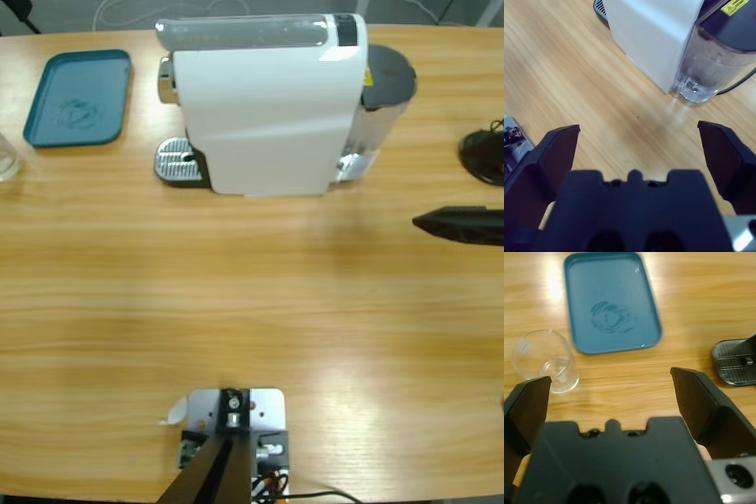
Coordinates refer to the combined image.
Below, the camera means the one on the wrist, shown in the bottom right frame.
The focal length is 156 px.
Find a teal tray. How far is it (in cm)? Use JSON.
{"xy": [612, 299], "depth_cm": 31.5}
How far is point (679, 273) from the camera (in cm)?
33.9
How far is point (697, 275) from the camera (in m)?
0.339
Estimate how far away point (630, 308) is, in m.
0.311
